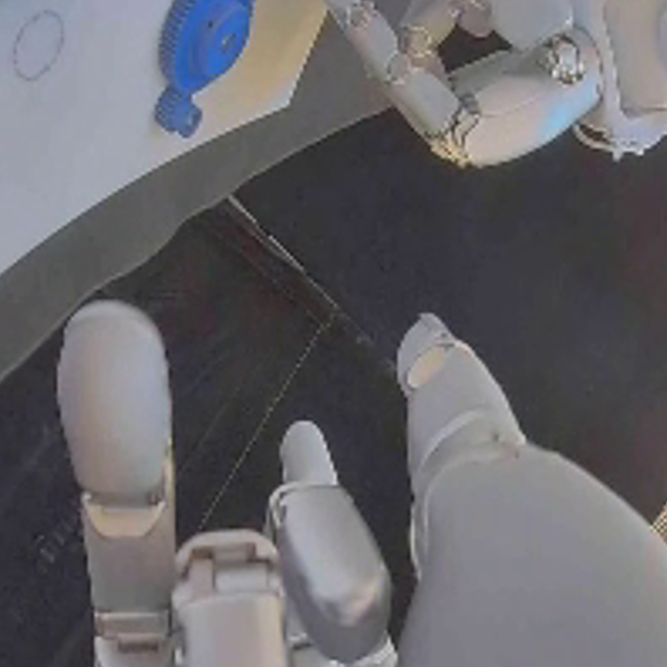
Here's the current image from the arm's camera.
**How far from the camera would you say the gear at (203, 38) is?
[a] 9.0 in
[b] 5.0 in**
a

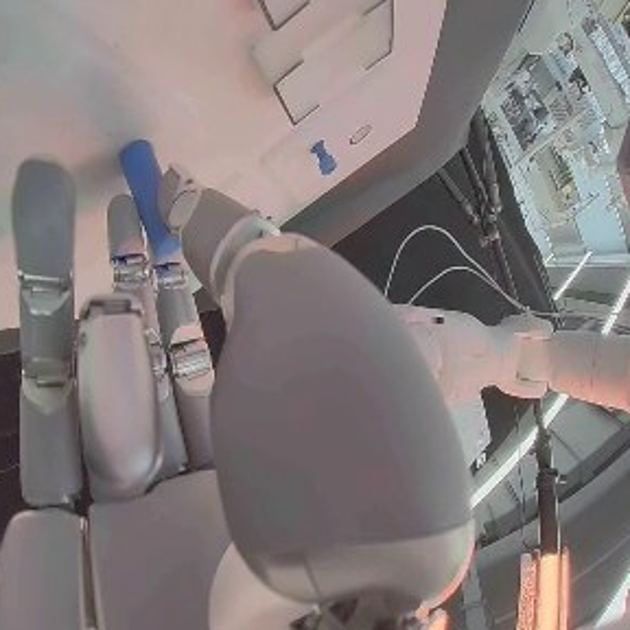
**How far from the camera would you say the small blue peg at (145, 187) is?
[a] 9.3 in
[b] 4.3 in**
b

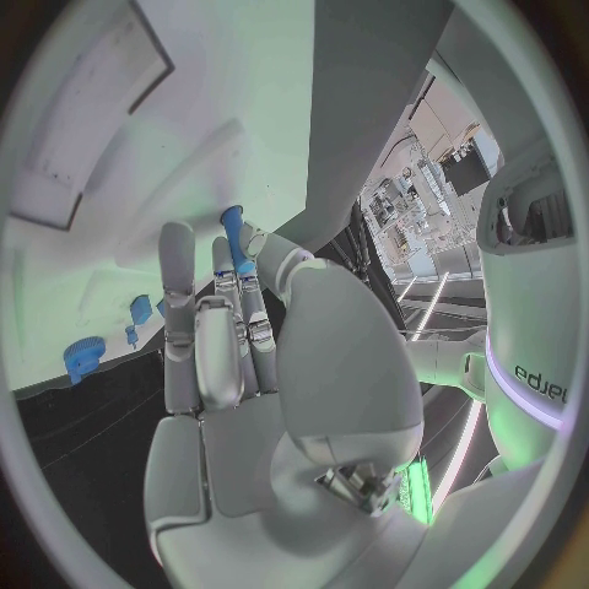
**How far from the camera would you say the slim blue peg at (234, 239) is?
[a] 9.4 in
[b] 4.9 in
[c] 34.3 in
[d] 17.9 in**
b

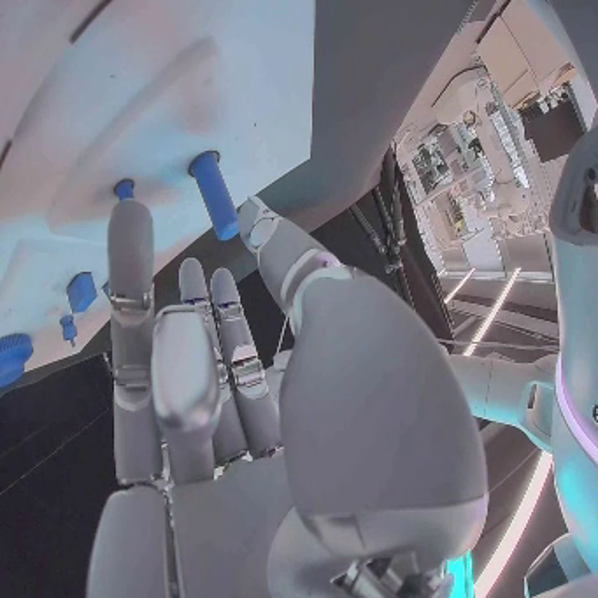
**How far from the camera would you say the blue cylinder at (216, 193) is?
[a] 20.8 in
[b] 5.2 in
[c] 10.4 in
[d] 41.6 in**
b

